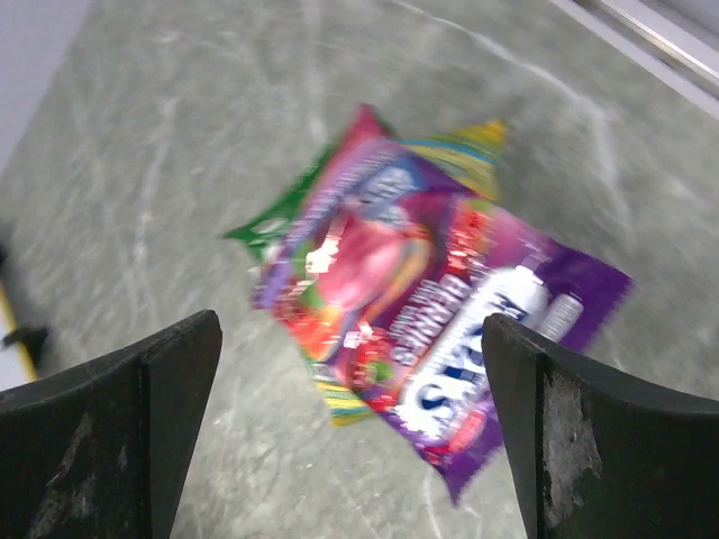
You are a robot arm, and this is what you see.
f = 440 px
Query: dist the point at 461,25 to the point at 214,508? (Unit: millimeters) Write numbers in words.
Result: Four hundred fourteen millimetres.
Query: Between the point at 348,80 and the point at 367,164, what's the distance? (Unit: millimeters) Write numbers in words.
Result: One hundred thirty-four millimetres.
Query: How far back from the lens is the point at 247,437? (Unit: millimeters) Write numbers in words.
Result: Three hundred fifty-one millimetres.
Query: Please report the distance between the lens and the point at 260,346. (Unit: millimeters) Write numbers in words.
Result: Three hundred forty-nine millimetres.
Query: Distance to the point at 214,508 exceeds distance to the point at 367,164 by how much? (Unit: millimeters) Write numbers in words.
Result: One hundred forty-six millimetres.
